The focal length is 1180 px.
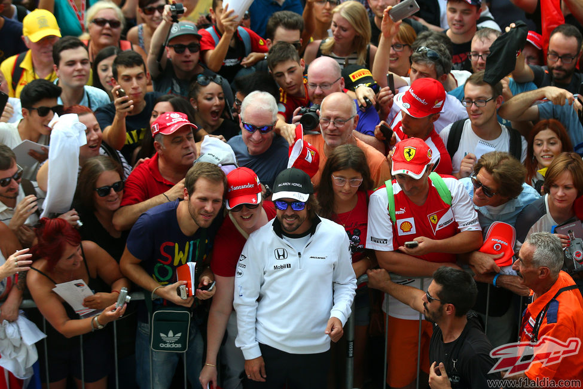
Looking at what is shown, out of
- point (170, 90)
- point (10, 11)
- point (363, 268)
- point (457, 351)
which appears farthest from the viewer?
point (10, 11)

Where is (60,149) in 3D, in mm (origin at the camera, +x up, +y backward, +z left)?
(312, -8172, 1598)

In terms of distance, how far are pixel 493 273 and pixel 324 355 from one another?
4.99 ft

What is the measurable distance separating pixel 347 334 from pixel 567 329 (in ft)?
6.63

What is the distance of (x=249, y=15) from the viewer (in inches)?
563

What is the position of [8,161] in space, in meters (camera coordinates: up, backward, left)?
(0.23, -8.23, 1.97)

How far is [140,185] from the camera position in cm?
901

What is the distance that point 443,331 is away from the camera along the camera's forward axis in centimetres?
762

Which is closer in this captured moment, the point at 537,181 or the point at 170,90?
the point at 537,181

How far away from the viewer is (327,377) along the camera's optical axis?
28.1 ft

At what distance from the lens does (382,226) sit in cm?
862

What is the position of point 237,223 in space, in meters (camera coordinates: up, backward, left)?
(-0.20, -8.34, 0.38)

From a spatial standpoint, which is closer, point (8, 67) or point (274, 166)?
point (274, 166)

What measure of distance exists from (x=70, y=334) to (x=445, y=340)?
2478mm

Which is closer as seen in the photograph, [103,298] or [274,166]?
[103,298]

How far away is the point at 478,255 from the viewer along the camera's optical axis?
28.7 feet

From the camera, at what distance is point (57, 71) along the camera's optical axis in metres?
11.2

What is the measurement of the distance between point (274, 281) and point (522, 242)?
204cm

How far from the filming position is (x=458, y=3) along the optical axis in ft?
43.3

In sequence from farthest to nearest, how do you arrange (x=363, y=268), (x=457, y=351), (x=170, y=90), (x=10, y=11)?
(x=10, y=11), (x=170, y=90), (x=363, y=268), (x=457, y=351)

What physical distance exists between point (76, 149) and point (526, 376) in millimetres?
3445

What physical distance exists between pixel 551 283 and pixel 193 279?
7.73 ft

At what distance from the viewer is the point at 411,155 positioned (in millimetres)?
8352
